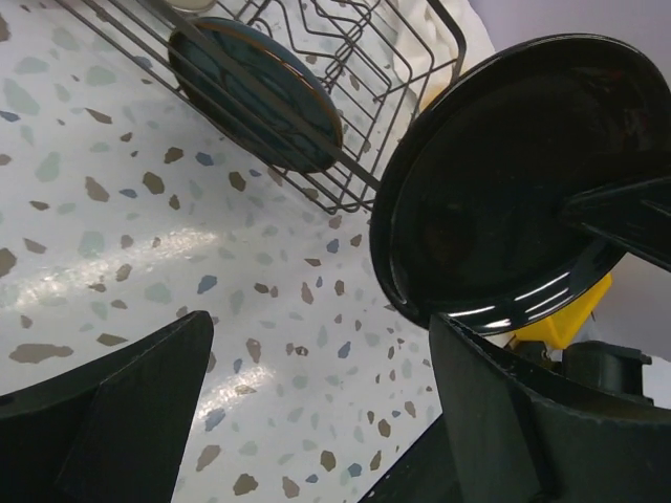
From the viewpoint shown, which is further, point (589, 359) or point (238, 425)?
point (589, 359)

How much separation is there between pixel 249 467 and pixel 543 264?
259 mm

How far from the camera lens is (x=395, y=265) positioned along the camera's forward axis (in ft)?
0.622

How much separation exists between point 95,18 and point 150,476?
1.167 ft

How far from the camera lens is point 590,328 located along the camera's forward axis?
0.713m

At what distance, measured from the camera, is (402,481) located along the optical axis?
0.396 meters

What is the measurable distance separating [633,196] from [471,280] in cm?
8.6

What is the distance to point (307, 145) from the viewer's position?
1.031 feet

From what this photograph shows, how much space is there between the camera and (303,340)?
1.208ft

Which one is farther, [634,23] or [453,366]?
[634,23]

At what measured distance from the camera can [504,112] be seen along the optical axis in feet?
0.556

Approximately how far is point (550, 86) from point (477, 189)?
0.169 ft

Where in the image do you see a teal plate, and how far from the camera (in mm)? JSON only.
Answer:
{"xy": [281, 83], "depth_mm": 259}

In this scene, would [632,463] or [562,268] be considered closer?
[632,463]

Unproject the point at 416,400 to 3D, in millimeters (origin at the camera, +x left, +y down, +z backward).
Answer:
(-80, 156, -435)

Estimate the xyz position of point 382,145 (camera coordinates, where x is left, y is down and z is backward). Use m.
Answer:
(-0.046, -0.126, -0.471)

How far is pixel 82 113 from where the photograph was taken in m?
0.297

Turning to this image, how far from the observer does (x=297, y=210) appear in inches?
15.56
